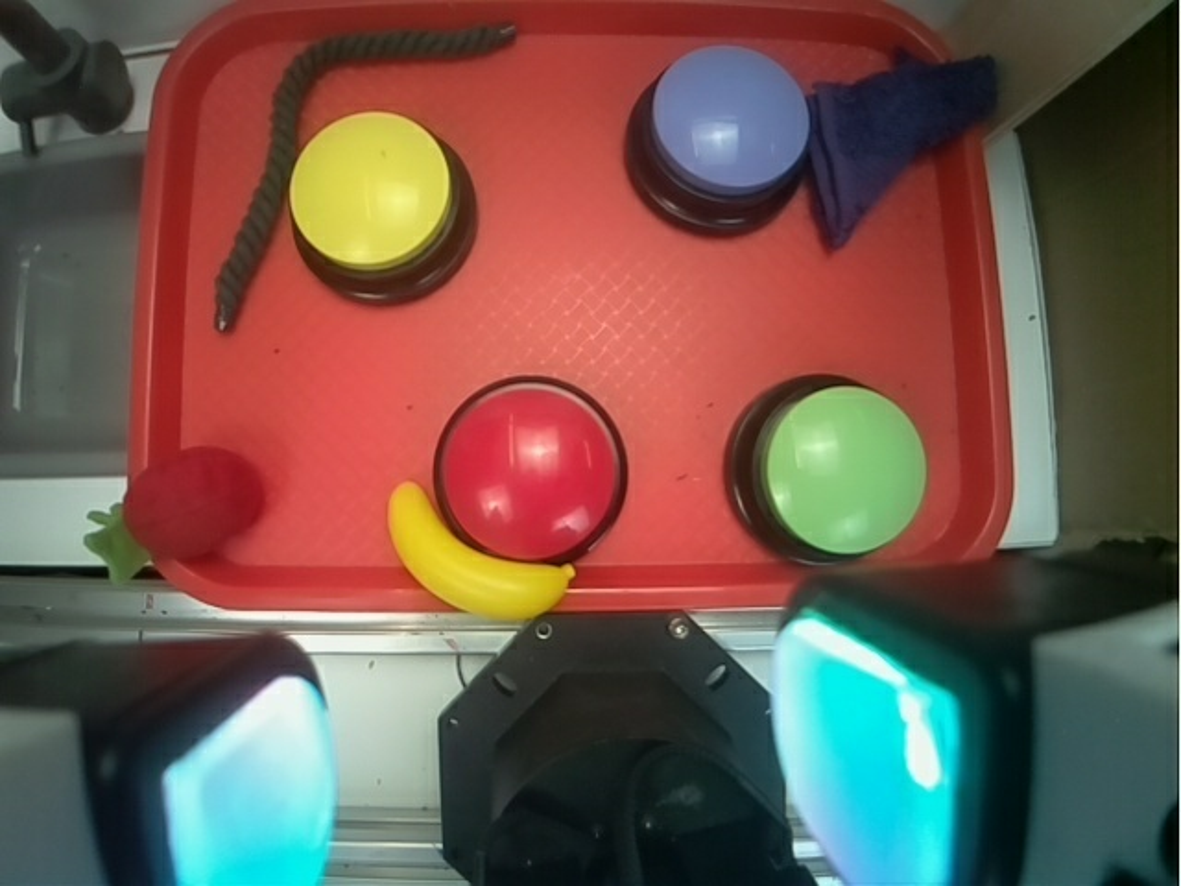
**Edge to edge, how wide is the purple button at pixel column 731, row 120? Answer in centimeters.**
7.1cm

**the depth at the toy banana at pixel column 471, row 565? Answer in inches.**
9.9in

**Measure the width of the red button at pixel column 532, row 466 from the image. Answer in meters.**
0.078m

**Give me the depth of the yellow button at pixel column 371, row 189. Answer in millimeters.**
252mm

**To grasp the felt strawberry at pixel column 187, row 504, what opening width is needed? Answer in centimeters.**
4.3cm

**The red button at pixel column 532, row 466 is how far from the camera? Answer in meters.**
0.241m

